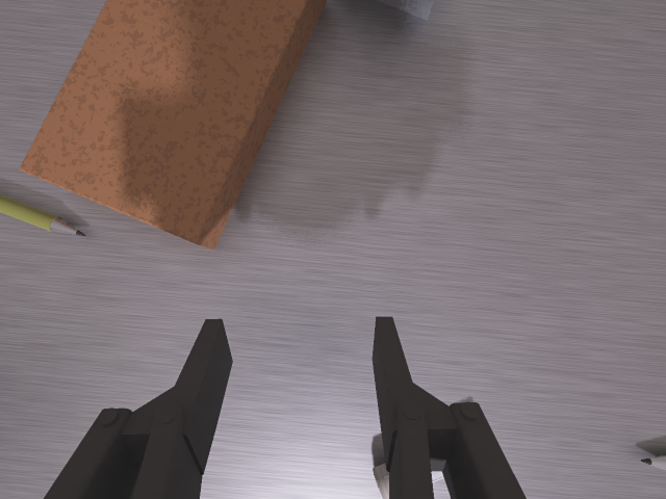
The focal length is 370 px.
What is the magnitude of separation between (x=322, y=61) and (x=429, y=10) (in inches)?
2.45

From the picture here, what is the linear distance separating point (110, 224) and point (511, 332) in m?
0.21

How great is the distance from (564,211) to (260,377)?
17.7 cm

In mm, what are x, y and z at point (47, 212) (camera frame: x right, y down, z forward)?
(-142, -18, 183)

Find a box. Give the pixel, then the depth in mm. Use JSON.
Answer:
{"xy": [172, 107], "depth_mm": 166}

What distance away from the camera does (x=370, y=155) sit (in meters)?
0.19

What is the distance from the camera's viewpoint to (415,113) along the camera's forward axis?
0.644 feet

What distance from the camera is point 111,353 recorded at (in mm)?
182

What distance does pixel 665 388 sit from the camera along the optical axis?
0.18 meters

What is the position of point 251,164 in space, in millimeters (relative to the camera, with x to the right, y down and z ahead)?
(-42, -44, 189)

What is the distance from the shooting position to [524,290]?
188 mm

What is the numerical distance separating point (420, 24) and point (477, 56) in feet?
0.12

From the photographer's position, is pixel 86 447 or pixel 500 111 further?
pixel 500 111

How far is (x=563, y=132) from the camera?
0.643ft

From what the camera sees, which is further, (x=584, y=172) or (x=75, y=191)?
(x=584, y=172)

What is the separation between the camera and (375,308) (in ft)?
0.61

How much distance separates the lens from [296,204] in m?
0.19

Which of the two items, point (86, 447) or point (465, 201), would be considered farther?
point (465, 201)
